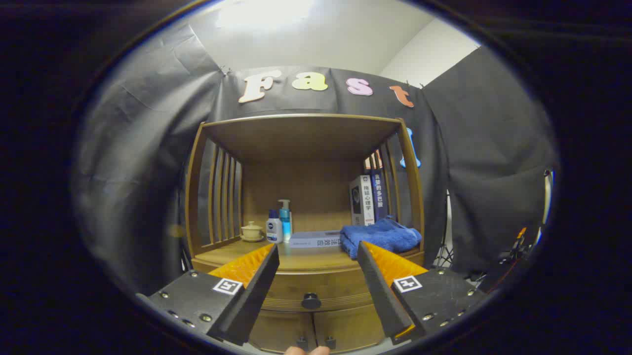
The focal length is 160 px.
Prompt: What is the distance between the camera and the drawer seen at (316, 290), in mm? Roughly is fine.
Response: 252

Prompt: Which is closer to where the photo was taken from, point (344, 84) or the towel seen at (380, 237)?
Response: towel seen at (380, 237)

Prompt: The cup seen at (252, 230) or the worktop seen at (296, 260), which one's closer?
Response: worktop

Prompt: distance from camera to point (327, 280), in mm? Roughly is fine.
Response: 257

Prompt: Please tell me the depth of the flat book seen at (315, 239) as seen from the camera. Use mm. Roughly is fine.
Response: 455

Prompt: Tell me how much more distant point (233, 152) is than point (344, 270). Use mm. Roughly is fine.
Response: 241

